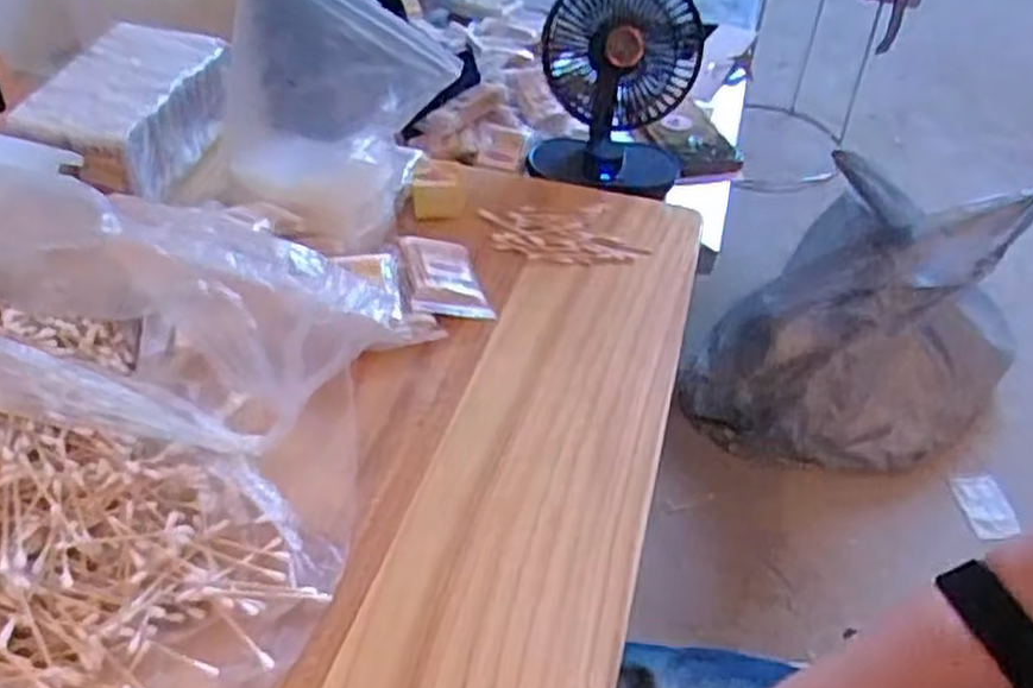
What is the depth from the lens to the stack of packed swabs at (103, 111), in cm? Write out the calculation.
Edges: (6, 115), (222, 114)
True size across the line of sight ≈ 19.5 cm
Apparent size = sqrt((222 - 6)^2 + (115 - 114)^2) = 216 px
Focal length ≈ 910 px
Distance = focal length * true size / apparent size = 910 * 19.5 / 216 = 82.2 cm
